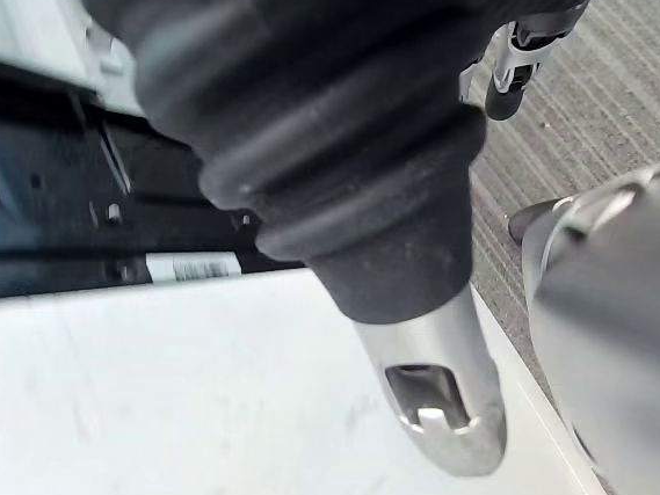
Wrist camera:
distance from camera to the spot at pixel (x=248, y=204) ... 6.4 centimetres
camera range to the spot at pixel (x=636, y=150) ... 61.6 centimetres
distance from camera to the spot at pixel (x=173, y=39) ... 4.5 centimetres
distance camera to the spot at pixel (x=386, y=65) ... 5.4 centimetres
the spot at pixel (x=321, y=270) depth from viewpoint ... 6.7 centimetres
distance from camera to the spot at pixel (x=354, y=247) ... 6.2 centimetres
Euclidean distance the spot at pixel (x=386, y=65) to the spot at pixel (x=173, y=39) ... 3.0 centimetres
real distance the spot at pixel (x=354, y=247) to the spot at pixel (x=321, y=270) ... 0.9 centimetres
